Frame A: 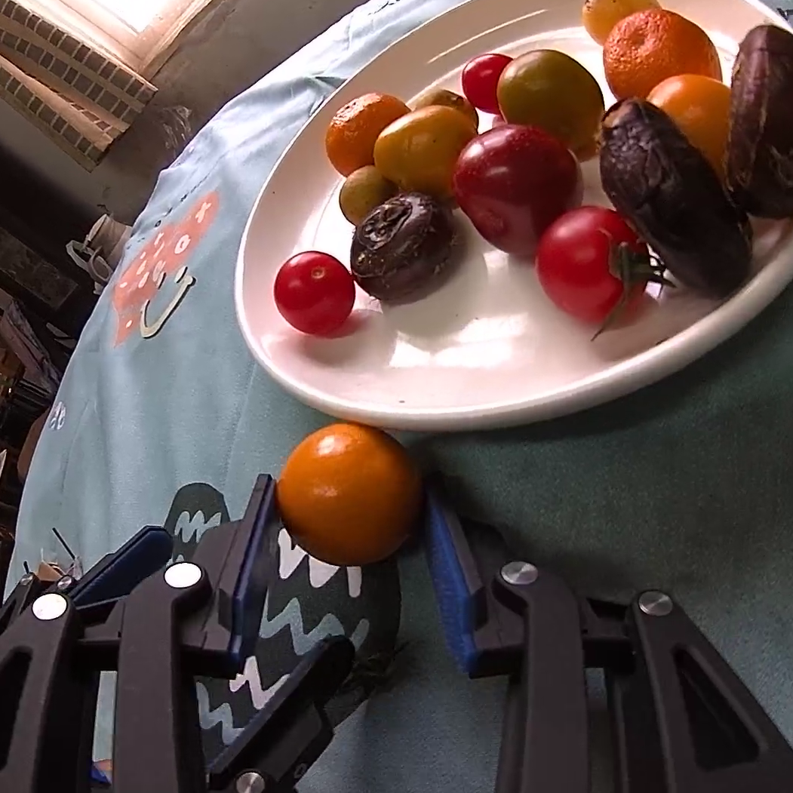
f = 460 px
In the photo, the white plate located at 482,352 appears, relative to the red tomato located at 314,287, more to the right.
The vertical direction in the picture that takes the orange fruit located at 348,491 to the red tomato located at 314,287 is up.
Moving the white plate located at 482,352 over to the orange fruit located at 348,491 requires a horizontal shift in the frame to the left.
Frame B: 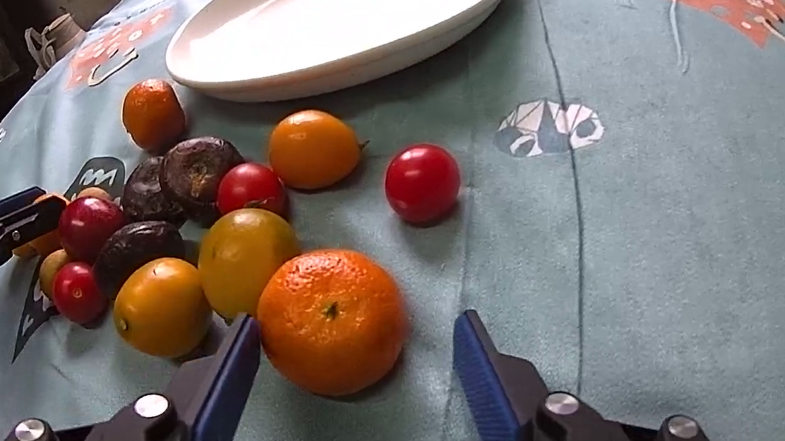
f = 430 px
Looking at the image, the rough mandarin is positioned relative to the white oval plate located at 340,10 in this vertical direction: down.
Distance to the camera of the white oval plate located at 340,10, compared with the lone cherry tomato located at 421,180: farther.
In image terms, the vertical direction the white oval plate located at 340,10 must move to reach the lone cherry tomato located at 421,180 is down.
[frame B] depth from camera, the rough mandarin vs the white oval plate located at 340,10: closer
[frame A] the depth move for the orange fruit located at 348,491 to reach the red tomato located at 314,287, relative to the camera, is farther
